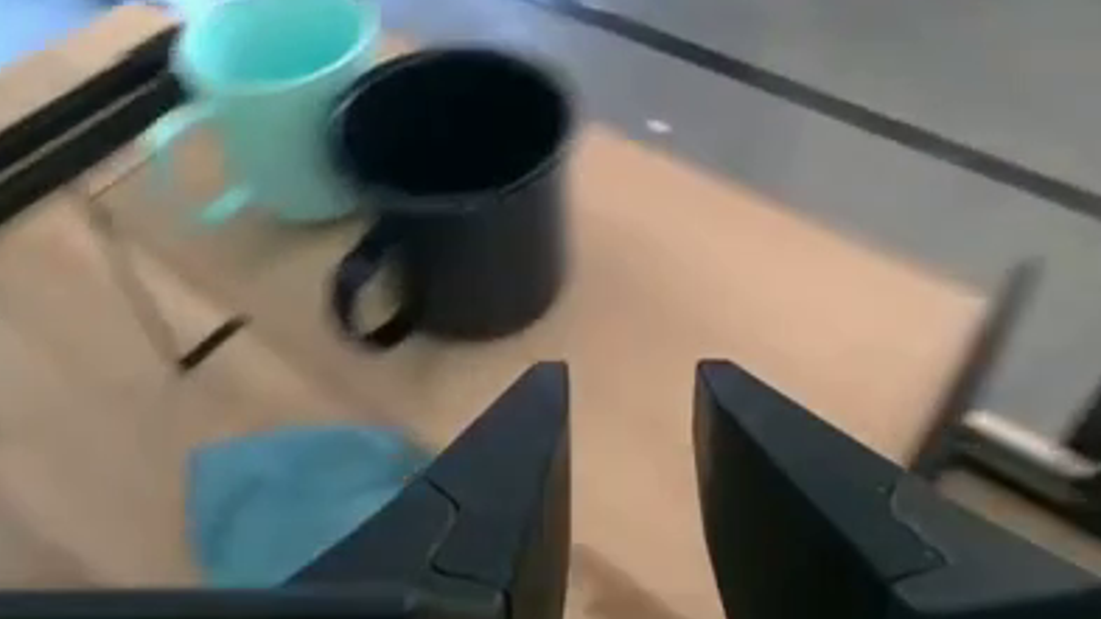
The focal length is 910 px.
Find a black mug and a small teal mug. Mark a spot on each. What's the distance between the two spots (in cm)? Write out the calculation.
Black mug: at (455, 116), depth ≈ 40.4 cm
Small teal mug: at (273, 54), depth ≈ 44.3 cm
Difference in the image plane ≈ 10.0 cm
Depth difference = 44.3 - 40.4 = 3.9 cm
Straight-line distance = sqrt(difference in the image plane^2 + depth difference^2) = sqrt(10.0^2 + 3.9^2) = 10.7 cm
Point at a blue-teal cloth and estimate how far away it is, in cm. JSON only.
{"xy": [292, 483], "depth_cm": 48.7}
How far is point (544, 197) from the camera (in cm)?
35.0
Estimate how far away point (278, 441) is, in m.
0.525
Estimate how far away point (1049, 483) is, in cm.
49.3
